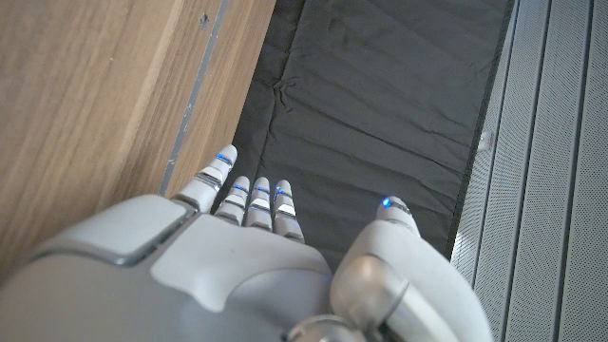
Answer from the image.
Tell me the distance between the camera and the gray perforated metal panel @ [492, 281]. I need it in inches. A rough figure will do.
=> 50 inches
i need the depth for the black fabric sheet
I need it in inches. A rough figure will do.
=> 28 inches
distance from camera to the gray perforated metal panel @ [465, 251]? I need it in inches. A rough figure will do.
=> 57 inches
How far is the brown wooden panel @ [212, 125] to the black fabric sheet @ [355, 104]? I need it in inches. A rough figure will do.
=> 20 inches
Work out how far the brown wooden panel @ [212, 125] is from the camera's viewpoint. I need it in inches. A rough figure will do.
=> 14 inches
